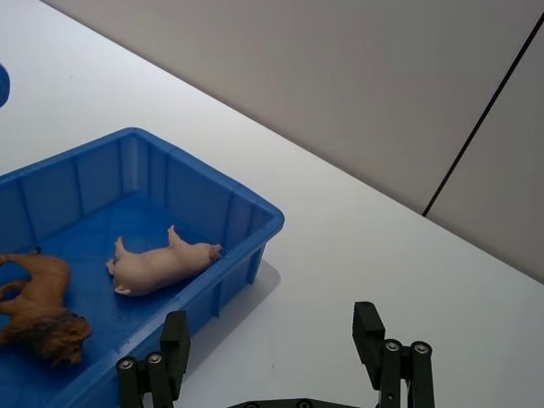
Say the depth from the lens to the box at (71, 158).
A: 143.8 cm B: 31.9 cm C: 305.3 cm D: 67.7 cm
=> B
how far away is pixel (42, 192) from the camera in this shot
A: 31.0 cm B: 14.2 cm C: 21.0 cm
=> A
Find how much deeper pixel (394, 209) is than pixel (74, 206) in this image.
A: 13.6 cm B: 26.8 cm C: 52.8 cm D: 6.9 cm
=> A
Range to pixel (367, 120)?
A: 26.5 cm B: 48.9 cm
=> B
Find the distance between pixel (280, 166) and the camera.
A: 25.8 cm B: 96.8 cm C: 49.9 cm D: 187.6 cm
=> C
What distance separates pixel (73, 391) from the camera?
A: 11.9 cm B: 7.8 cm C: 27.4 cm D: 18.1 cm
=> D
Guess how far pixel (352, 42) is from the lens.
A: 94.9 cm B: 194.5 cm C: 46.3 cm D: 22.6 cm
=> C
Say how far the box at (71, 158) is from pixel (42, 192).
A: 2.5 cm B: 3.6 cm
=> B
